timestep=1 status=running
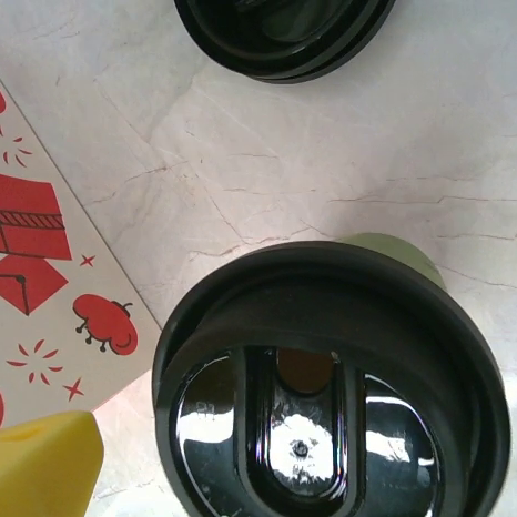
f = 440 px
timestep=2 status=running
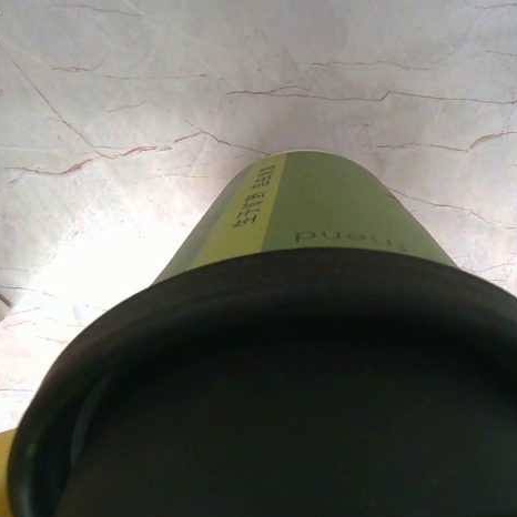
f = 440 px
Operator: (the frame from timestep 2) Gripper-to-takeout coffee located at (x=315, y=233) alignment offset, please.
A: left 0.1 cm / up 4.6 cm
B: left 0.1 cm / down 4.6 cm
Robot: A
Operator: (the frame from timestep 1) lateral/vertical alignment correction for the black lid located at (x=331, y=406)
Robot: right 0.3 cm / up 0.0 cm
